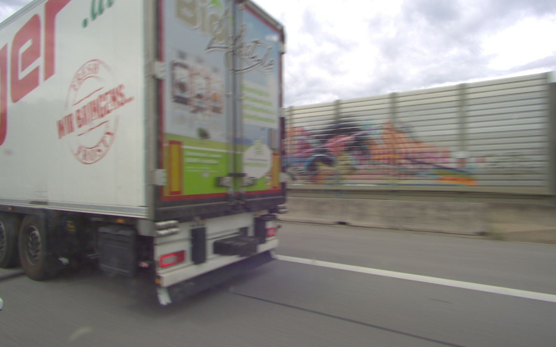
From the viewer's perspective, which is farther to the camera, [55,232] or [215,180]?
[55,232]

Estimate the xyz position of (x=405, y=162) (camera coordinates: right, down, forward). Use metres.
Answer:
(4.20, -0.36, 10.23)

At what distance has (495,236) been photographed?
25.0 feet

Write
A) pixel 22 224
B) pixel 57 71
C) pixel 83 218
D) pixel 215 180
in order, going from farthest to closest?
1. pixel 22 224
2. pixel 57 71
3. pixel 83 218
4. pixel 215 180

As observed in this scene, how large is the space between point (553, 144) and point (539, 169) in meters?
1.28

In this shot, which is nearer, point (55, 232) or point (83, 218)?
point (83, 218)

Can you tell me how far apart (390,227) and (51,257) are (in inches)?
311

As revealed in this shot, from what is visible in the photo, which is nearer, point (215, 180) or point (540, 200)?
point (215, 180)

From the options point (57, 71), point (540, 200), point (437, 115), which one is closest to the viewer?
point (57, 71)

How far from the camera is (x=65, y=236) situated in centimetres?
429

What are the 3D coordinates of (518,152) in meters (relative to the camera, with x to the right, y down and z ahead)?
(6.71, -0.55, 8.70)

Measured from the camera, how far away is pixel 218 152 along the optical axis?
264 centimetres

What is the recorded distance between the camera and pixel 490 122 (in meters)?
9.07

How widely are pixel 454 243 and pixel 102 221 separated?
7.35 meters

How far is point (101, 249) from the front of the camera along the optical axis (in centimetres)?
395

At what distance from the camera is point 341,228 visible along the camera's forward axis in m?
9.61

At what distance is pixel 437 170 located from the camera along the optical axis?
974 centimetres

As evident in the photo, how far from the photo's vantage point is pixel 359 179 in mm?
11037

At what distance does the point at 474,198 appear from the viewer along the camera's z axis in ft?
30.2

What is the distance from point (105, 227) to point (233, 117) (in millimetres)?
2429

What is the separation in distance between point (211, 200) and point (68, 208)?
2373 millimetres

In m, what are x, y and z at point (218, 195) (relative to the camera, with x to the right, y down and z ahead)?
(-0.50, 0.18, 2.63)

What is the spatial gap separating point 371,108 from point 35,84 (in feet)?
30.7
